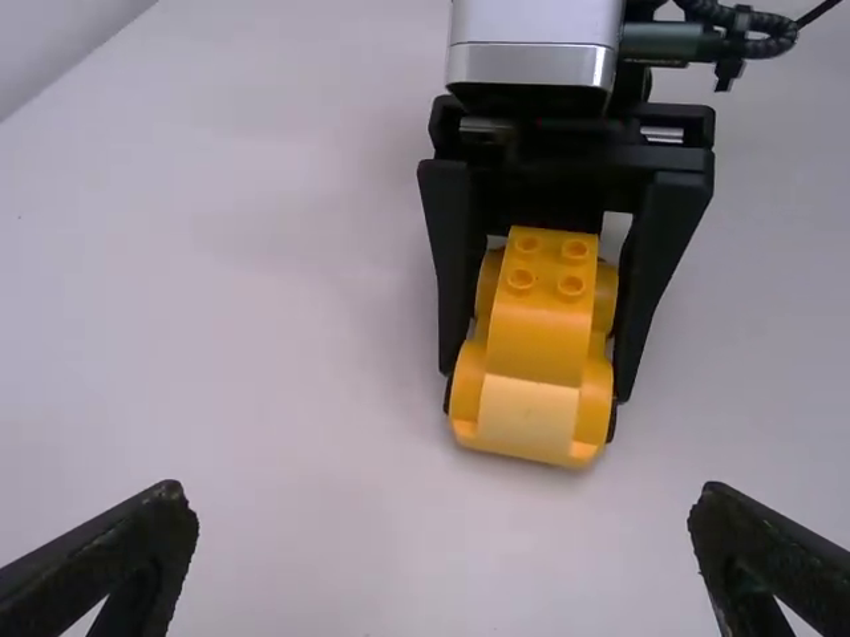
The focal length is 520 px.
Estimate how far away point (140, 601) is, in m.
0.08
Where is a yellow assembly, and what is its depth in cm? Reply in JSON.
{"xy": [533, 385], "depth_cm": 17.3}
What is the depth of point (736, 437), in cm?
19.7
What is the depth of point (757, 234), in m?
0.26
